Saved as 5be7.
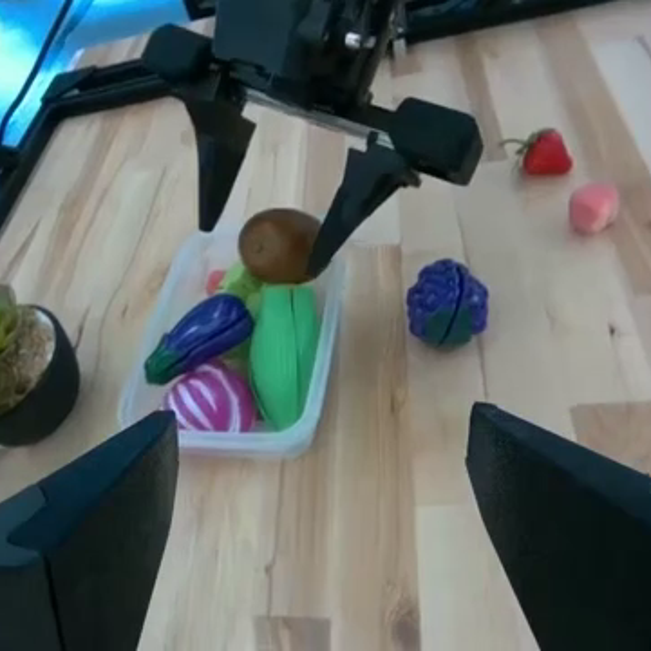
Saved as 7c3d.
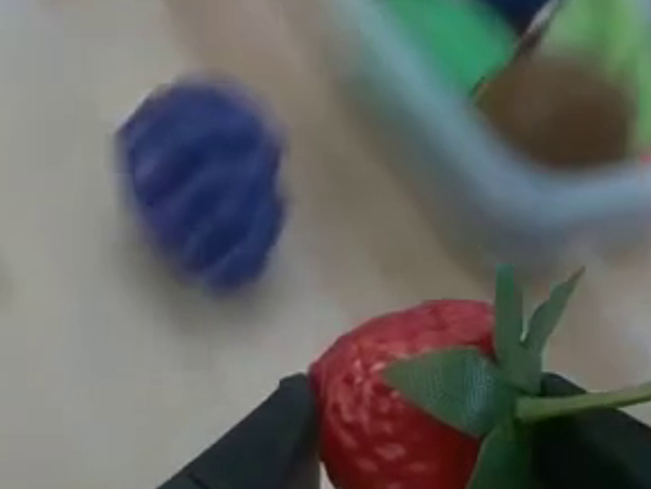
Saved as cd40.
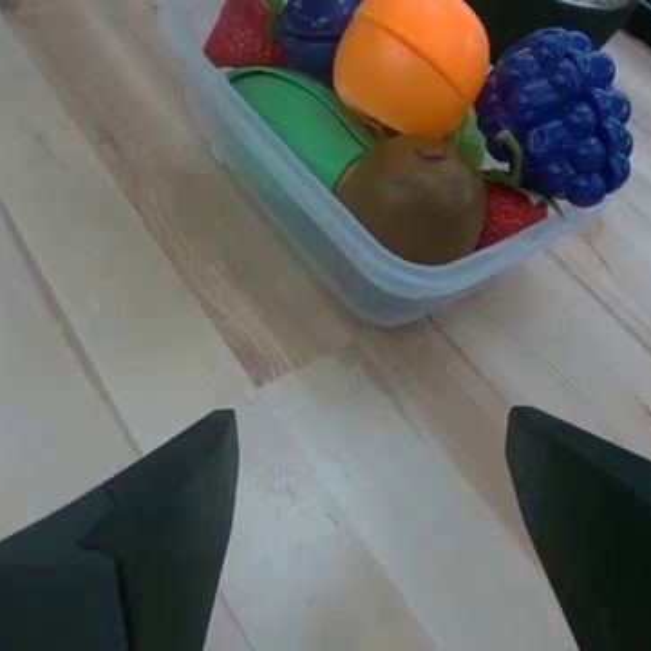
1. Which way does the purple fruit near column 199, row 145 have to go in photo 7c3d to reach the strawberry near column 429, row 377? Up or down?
Down
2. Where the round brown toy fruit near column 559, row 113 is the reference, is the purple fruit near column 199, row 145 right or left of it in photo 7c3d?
Left
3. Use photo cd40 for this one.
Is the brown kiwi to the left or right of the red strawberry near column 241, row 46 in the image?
Right
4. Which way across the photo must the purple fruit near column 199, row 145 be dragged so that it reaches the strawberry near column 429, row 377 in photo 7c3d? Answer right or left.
Right
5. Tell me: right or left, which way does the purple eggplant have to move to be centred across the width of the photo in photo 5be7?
Right
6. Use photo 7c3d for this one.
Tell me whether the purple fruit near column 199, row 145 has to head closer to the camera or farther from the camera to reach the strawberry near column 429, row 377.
Closer
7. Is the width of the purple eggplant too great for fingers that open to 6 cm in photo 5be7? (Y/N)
N
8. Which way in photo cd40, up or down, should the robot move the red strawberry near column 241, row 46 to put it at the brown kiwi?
Down
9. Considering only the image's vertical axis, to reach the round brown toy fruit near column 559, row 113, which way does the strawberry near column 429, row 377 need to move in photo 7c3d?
Up
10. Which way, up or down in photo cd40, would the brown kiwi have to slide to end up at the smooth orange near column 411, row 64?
Up
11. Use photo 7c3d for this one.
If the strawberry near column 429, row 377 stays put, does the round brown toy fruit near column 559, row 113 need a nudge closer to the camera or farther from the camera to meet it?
Closer
